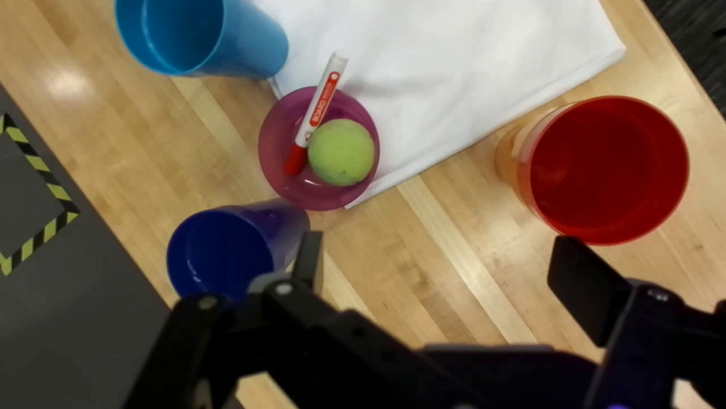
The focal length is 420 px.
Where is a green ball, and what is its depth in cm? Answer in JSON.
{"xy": [341, 153], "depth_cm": 37.5}
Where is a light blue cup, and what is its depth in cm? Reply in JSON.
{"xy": [255, 39], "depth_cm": 35.4}
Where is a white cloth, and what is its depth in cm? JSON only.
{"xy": [453, 63], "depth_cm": 41.1}
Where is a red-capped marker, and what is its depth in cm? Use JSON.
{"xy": [320, 102], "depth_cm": 38.2}
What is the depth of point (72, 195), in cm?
166.5
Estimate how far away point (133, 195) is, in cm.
49.4
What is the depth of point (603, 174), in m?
0.330
